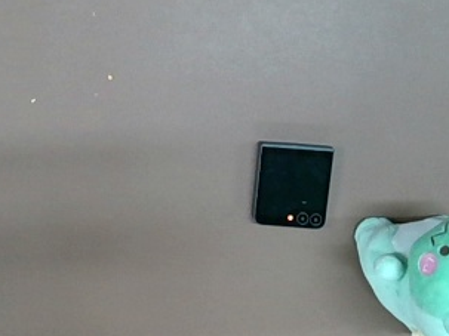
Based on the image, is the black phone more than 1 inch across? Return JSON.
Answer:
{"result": true}
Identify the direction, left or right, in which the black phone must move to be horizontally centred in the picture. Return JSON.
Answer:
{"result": "left"}
